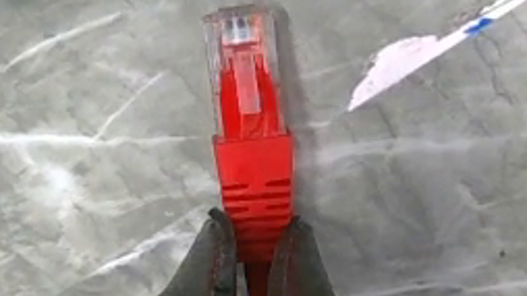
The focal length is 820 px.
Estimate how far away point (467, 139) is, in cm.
14.4
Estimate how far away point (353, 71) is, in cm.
14.2
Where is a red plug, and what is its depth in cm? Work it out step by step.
Pixel: (256, 156)
Edges: (221, 184), (291, 178)
Apparent size = sqrt((291 - 221)**2 + (184 - 178)**2) = 70 px
Actual size ~ 1.2 cm
Distance = focal length * actual size / apparent size = 820 * 1.2 / 70 = 14.1 cm
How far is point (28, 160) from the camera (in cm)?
15.2
